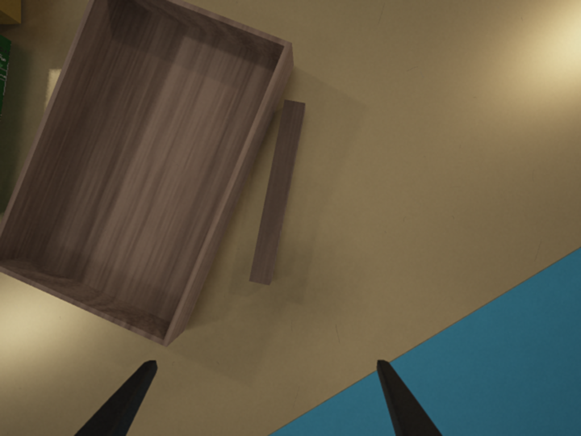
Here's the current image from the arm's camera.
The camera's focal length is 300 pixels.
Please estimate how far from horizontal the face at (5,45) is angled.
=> roughly 90°
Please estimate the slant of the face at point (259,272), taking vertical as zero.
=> roughly 90°
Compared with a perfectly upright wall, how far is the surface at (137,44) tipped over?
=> roughly 90°
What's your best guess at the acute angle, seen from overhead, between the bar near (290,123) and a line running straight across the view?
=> roughly 79°
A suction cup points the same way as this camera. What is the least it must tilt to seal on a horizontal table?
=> roughly 3°
